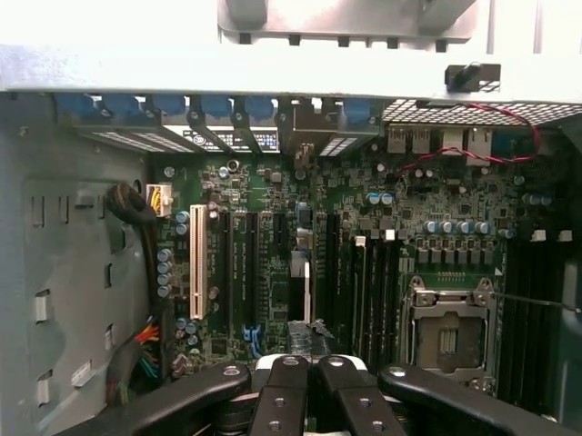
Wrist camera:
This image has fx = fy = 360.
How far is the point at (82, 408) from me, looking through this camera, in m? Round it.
about 0.19 m
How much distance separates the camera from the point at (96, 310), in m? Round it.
about 0.21 m
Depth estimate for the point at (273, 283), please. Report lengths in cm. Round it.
about 28 cm
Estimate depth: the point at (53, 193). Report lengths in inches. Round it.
about 6 in
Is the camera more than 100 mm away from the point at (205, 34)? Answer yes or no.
yes
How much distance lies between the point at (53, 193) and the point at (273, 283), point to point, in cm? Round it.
about 16 cm
